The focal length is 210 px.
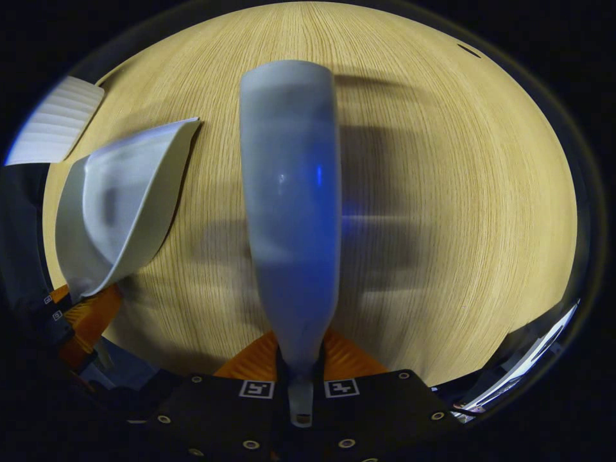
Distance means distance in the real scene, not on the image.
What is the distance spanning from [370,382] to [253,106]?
0.140 metres

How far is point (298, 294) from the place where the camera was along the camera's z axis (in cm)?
8.8

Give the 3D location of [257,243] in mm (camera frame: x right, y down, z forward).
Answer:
(-21, 6, 85)

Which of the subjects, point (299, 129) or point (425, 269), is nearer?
point (299, 129)

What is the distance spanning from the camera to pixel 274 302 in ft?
0.301

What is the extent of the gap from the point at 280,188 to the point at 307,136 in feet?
0.084

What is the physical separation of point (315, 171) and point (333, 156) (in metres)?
0.012

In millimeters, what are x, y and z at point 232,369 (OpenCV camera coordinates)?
(-36, 79, 75)

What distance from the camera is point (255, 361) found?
8.7 centimetres

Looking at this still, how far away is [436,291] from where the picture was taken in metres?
0.138

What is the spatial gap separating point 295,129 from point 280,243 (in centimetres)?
5.1

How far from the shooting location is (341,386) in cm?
6.2

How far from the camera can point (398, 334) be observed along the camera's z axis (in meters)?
0.145

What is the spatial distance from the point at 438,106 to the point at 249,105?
5.97 inches

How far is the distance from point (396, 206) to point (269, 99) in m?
0.106

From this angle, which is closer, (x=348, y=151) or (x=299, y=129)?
(x=299, y=129)

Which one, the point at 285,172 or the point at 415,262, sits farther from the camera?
the point at 415,262

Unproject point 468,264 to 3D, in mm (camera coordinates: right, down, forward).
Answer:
(138, 31, 133)

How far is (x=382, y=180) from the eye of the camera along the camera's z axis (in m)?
0.126

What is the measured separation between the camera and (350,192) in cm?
12.7

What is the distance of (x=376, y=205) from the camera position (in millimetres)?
128
